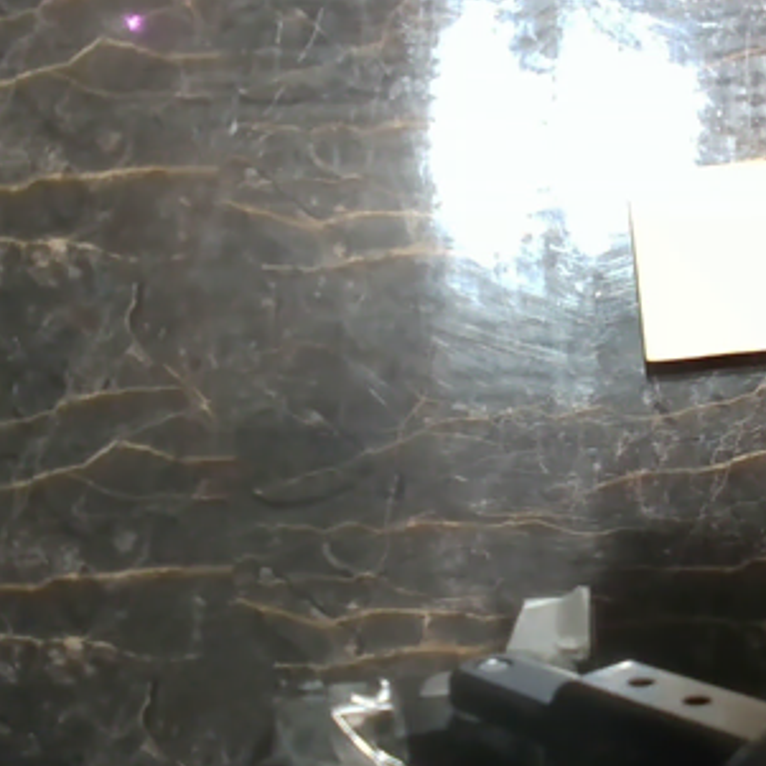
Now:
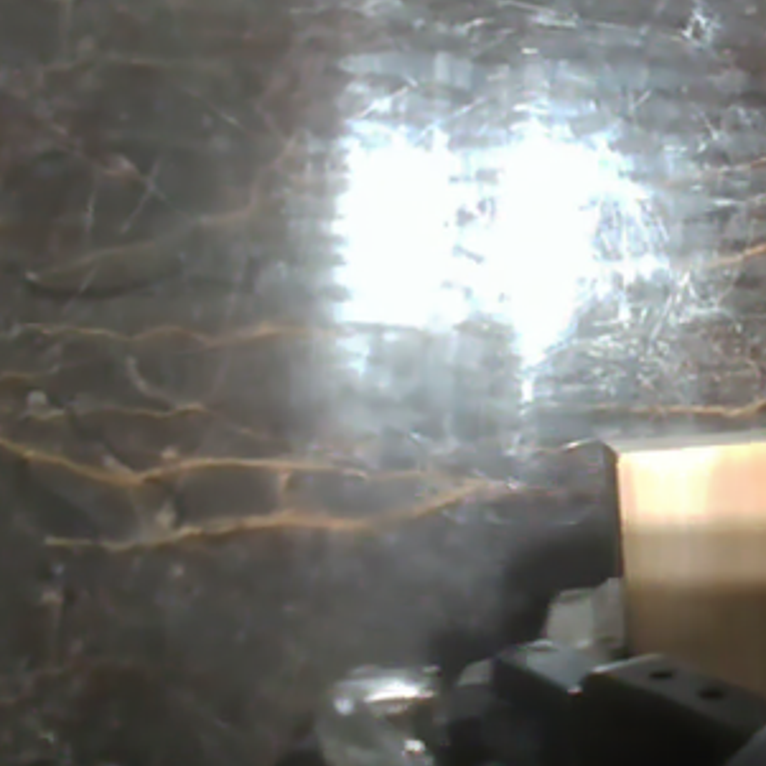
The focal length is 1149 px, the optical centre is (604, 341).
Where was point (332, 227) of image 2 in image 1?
[438, 51]
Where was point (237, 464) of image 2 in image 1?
[383, 213]
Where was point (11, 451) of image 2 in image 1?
[236, 208]
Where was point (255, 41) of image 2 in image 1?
out of view
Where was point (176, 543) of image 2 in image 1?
[346, 266]
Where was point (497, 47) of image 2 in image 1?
out of view
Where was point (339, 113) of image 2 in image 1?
out of view
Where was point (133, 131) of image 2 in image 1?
out of view
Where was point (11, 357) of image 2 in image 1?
[232, 146]
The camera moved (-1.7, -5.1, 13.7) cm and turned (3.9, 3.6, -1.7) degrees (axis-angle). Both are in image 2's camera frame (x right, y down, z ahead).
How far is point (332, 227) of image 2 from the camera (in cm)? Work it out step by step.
In image 1: (438, 51)
Lens distortion: small
Without the rotation = (438, 51) rotated by (-3.9, -3.6, 1.7) degrees = (374, 124)
Disparity in y = 124 − 227 = -103 px
Pixels from centre = 124 − 341 = -217 px
Depth = (focal length × move down − pixels from centre × move ahead) ÷ disparity = (1149 × (-5.1) − (-217) × 13.7) ÷ (-103) = (-5859.9 − (-2972.9)) ÷ (-103) = -2887 ÷ (-103) = 28.0 cm
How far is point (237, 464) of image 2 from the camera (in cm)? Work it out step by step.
In image 1: (383, 213)
Lens distortion: small
Without the rotation = (383, 213) rotated by (-3.9, -3.6, 1.7) degrees = (311, 283)
Disparity in y = 283 − 464 = -181 px
Pixels from centre = 283 − 341 = -58 px
Depth = (focal length × move down − pixels from centre × move ahead) ÷ disparity = (1149 × (-5.1) − (-58) × 13.7) ÷ (-181) = (-5859.9 − (-794.6)) ÷ (-181) = -5065.3 ÷ (-181) = 28.0 cm
